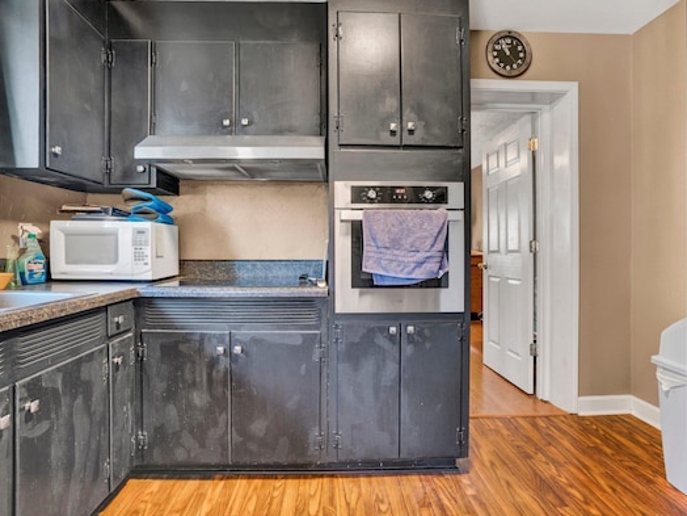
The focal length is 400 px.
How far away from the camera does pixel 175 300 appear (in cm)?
182

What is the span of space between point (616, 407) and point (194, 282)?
8.88ft

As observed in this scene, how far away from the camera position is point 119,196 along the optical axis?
2366 mm

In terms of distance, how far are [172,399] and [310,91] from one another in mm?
1643

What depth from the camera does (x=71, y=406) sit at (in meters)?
1.40

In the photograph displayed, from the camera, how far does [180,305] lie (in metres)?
1.82

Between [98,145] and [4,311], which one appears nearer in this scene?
[4,311]

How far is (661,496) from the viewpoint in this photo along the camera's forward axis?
174 centimetres

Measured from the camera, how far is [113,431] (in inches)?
65.5

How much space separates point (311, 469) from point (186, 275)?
1286 mm

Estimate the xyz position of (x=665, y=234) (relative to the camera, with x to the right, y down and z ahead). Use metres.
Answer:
(1.87, -0.14, 2.34)

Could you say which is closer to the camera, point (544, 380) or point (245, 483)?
point (245, 483)

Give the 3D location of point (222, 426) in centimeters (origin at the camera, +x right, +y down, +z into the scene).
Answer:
(-55, 76, 183)

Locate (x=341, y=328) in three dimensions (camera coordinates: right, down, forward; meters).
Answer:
(-0.01, 0.33, 1.85)

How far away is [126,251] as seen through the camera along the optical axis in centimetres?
193

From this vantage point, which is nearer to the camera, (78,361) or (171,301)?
(78,361)

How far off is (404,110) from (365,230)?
603mm

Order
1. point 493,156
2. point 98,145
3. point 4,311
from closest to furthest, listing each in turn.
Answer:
point 4,311
point 98,145
point 493,156

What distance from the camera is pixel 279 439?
1.85 metres

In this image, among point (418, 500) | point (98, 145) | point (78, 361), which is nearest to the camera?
point (78, 361)

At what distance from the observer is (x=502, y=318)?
3.17 meters

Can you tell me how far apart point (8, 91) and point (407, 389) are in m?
2.11

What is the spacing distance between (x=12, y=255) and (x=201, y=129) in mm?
1059
